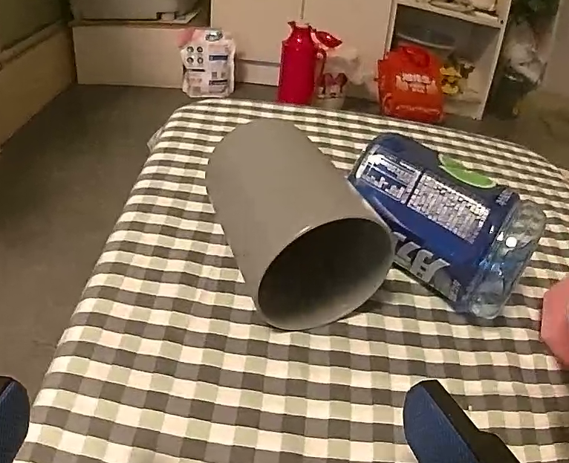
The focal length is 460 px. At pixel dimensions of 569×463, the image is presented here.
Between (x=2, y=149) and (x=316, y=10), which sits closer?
(x=2, y=149)

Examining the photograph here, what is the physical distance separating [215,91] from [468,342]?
1.594m

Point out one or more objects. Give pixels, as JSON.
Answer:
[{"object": "grey cylindrical tumbler", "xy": [300, 233]}, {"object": "blue-labelled clear plastic bottle", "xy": [447, 220]}]

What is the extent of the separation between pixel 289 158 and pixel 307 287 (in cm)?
6.8

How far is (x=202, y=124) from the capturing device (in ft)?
1.249

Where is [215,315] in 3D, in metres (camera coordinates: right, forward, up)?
(-0.034, 0.224, -0.042)

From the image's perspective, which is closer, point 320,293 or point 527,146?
point 320,293

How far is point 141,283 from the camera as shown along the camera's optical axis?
23.2 centimetres

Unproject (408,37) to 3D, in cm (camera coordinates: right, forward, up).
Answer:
(53.1, 171.8, 79.0)

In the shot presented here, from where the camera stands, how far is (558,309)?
0.219m

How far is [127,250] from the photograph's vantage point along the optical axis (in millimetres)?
250

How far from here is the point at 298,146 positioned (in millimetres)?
234

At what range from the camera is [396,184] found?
0.239m

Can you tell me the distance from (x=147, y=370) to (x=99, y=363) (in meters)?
0.023

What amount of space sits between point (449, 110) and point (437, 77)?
0.916ft

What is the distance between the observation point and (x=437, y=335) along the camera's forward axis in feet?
0.761

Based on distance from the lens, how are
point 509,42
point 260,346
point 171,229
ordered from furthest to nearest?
point 509,42 > point 171,229 > point 260,346

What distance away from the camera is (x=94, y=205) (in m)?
1.088
